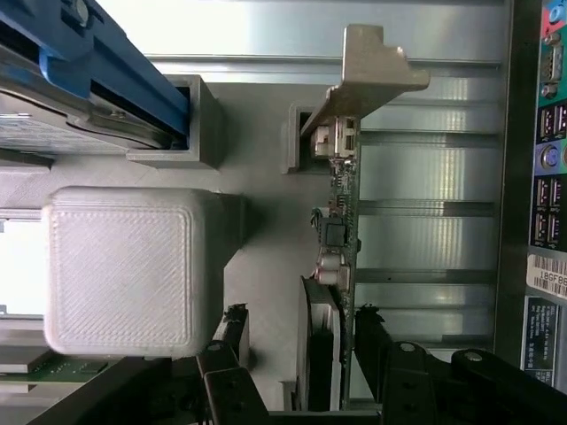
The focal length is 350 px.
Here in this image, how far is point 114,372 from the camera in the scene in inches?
3.47

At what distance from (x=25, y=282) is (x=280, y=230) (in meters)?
0.138

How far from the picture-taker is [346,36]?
2.87 inches

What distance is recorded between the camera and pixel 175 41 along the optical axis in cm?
19.6

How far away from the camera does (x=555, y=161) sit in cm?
16.9

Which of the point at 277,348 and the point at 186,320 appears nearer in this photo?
the point at 186,320

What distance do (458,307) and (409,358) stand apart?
0.411 feet

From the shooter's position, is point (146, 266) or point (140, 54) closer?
point (146, 266)

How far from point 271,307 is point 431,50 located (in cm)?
17.1

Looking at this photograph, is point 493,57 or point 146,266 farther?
point 493,57

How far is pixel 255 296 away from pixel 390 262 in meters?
0.080

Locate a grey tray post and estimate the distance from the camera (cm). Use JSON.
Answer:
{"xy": [125, 266], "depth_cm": 5.6}

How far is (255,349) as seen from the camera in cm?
20.2

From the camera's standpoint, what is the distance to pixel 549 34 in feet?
0.560

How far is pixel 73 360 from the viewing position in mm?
194

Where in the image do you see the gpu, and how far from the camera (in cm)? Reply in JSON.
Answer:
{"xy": [345, 207], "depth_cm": 12.4}

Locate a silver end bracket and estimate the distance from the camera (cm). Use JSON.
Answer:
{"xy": [371, 74], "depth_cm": 7.4}

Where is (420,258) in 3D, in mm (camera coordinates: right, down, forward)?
(80, 24, 202)

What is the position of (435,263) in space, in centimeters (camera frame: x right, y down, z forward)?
(8.9, 2.7, 20.2)

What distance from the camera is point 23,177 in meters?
0.194
